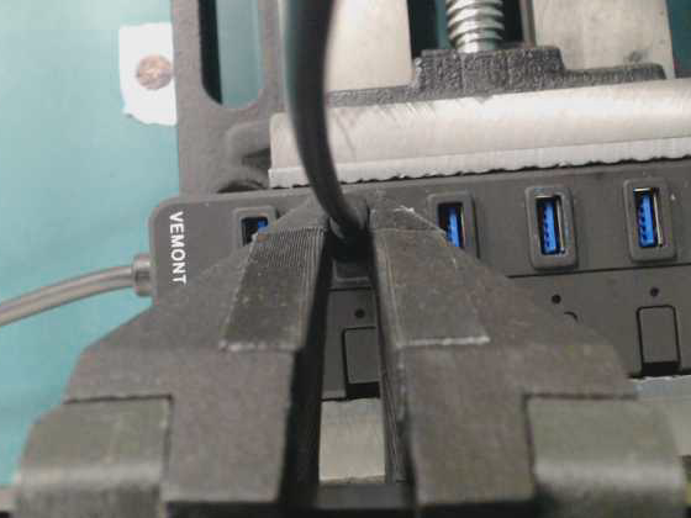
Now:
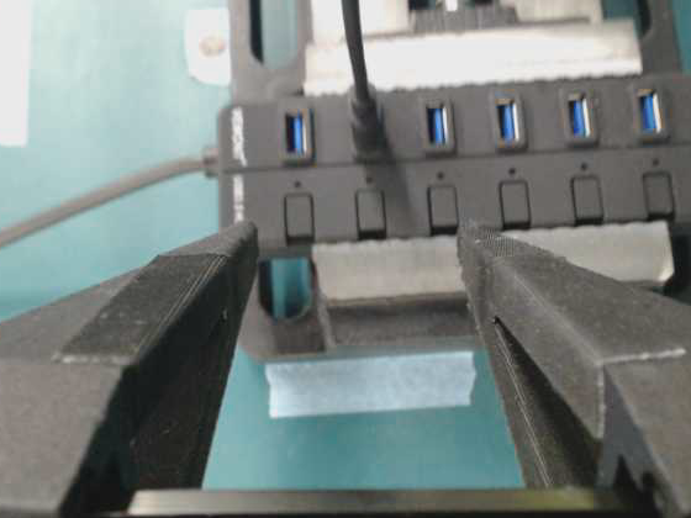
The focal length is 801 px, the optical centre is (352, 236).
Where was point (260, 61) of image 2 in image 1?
[217, 98]
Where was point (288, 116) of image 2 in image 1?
[245, 219]
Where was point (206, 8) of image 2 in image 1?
[144, 23]
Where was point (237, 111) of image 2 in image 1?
[177, 216]
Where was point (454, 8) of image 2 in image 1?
[474, 49]
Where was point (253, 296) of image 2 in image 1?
hidden
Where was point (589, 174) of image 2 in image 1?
[661, 303]
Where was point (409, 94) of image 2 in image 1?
[413, 182]
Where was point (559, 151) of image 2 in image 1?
[621, 268]
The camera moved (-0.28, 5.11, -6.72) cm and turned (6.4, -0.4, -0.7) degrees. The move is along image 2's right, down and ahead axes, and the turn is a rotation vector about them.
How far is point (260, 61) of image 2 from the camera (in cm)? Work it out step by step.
Same point in image 1: (217, 98)
Lens distortion: small
Without the rotation = (217, 98) rotated by (-6.4, 0.4, 0.7) degrees = (226, 187)
Parallax in y = 187 − 61 = 126 px
Pixels from centre = 187 − 236 = -49 px
Depth = (focal length × move down − pixels from centre × move ahead) / parallax = (801 × 5.11 − (-49) × (-6.72)) / 126 = (4093.11 − 329.28) / 126 = 3763.83 / 126 = 29.9 cm
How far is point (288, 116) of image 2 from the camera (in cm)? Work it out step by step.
Same point in image 1: (245, 219)
Lens distortion: small
Without the rotation = (245, 219) rotated by (-6.4, 0.4, 0.7) degrees = (250, 307)
Parallax in y = 307 − 116 = 191 px
Pixels from centre = 307 − 236 = 71 px
Depth = (focal length × move down − pixels from centre × move ahead) / parallax = (801 × 5.11 − 71 × (-6.72)) / 191 = (4093.11 − (-477.12)) / 191 = 4570.23 / 191 = 23.9 cm
